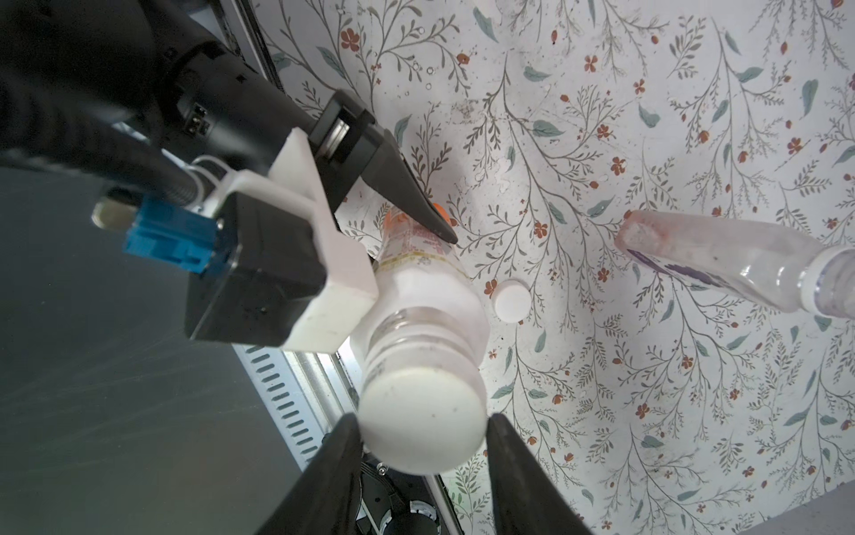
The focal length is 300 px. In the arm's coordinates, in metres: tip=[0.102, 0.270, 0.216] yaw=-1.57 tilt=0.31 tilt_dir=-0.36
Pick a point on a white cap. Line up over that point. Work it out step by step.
White cap: pixel (423, 407)
Where the gripper would land: (425, 432)
Offset right in the picture ≈ -0.001 m
Offset up in the picture ≈ 0.014 m
Picture right, in the arm's axes = (cos(yaw), sin(yaw)) = (cos(-1.57), sin(-1.57)) = (0.001, -1.000)
Picture up, in the arm's axes = (-sin(yaw), cos(yaw)) = (1.000, 0.001)
Move = offset right * picture right + offset up * picture up = -0.001 * (0.001, -1.000) + 0.014 * (1.000, 0.001) = (0.014, 0.001) m
New position = tip + move = (0.102, 0.270) + (0.014, 0.001) = (0.116, 0.271) m
Length of the move = sqrt(0.014^2 + 0.001^2) = 0.014 m
Lined up already (within 0.02 m)? 0.014 < 0.02, so yes
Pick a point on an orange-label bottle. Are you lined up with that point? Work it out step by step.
Orange-label bottle: pixel (430, 306)
Where the gripper would land: (425, 432)
Offset right in the picture ≈ 0.004 m
Offset up in the picture ≈ 0.033 m
Picture right, in the arm's axes = (cos(yaw), sin(yaw)) = (cos(-1.57), sin(-1.57)) = (0.001, -1.000)
Picture up, in the arm's axes = (-sin(yaw), cos(yaw)) = (1.000, 0.001)
Move = offset right * picture right + offset up * picture up = 0.004 * (0.001, -1.000) + 0.033 * (1.000, 0.001) = (0.033, -0.004) m
New position = tip + move = (0.102, 0.270) + (0.033, -0.004) = (0.135, 0.266) m
Length of the move = sqrt(0.033^2 + (-0.004)^2) = 0.033 m
Lined up (within 0.02 m)? 0.033 >= 0.02, so no
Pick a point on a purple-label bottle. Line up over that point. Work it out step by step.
Purple-label bottle: pixel (722, 264)
Where the gripper would land: (425, 432)
Offset right in the picture ≈ 0.221 m
Offset up in the picture ≈ 0.032 m
Picture right, in the arm's axes = (cos(yaw), sin(yaw)) = (cos(-1.57), sin(-1.57)) = (0.001, -1.000)
Picture up, in the arm's axes = (-sin(yaw), cos(yaw)) = (1.000, 0.001)
Move = offset right * picture right + offset up * picture up = 0.221 * (0.001, -1.000) + 0.032 * (1.000, 0.001) = (0.032, -0.221) m
New position = tip + move = (0.102, 0.270) + (0.032, -0.221) = (0.134, 0.049) m
Length of the move = sqrt(0.032^2 + (-0.221)^2) = 0.223 m
Lined up already (within 0.02 m)? 0.223 >= 0.02, so no
